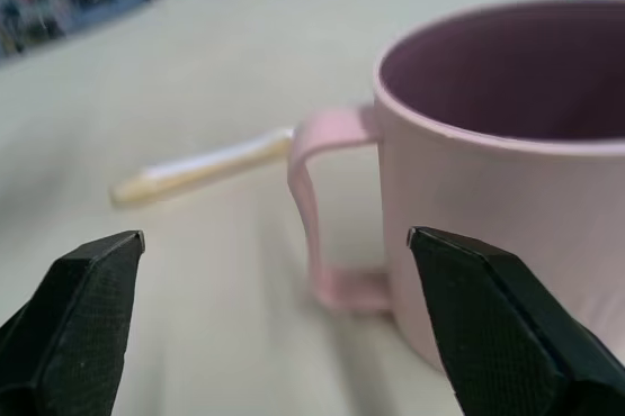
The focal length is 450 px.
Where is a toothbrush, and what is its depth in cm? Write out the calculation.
Location: (155, 182)
Opposite edges: (199, 155), (208, 181)
Size in pixels = √((208 - 199)² + (181 - 155)²) = 28 px
Physical size ≈ 1.8 cm
Distance = focal length · physical size / size in pixels = 450 · 1.8 / 28 = 28.9 cm
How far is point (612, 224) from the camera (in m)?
0.096
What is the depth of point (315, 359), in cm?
17.2
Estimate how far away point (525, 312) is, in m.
0.063
